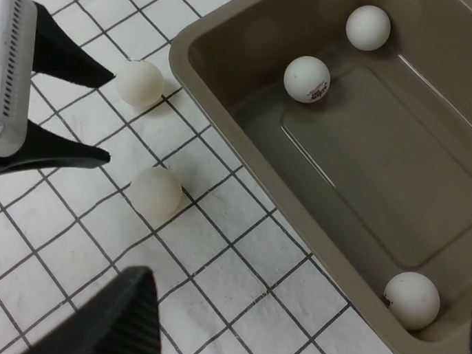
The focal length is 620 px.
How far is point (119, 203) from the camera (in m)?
0.509
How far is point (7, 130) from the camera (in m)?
0.300
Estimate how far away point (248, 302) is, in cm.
47.2
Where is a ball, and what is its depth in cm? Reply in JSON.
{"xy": [367, 29], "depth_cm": 55.4}
